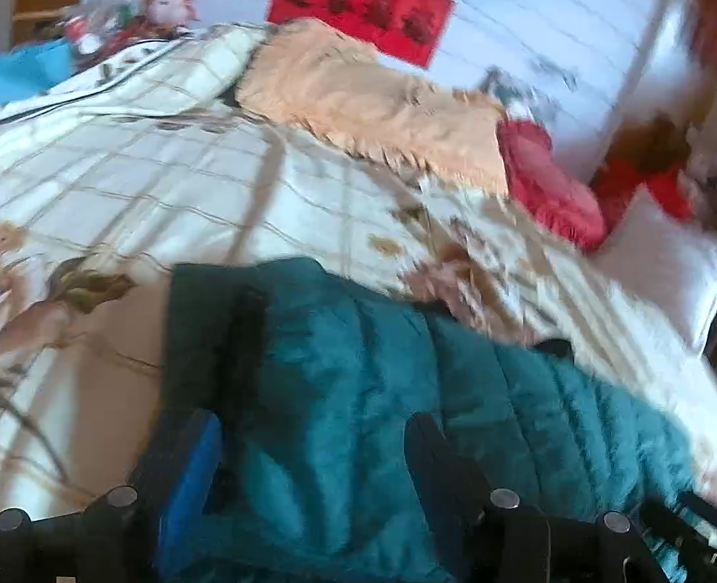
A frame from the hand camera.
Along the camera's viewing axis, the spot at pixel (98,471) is 0.171 m out.
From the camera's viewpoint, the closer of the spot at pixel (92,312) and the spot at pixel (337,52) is the spot at pixel (92,312).
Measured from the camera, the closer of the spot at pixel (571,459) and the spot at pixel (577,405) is the spot at pixel (571,459).
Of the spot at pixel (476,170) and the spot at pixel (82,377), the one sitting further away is the spot at pixel (476,170).
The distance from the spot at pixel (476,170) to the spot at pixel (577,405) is 0.757 m.
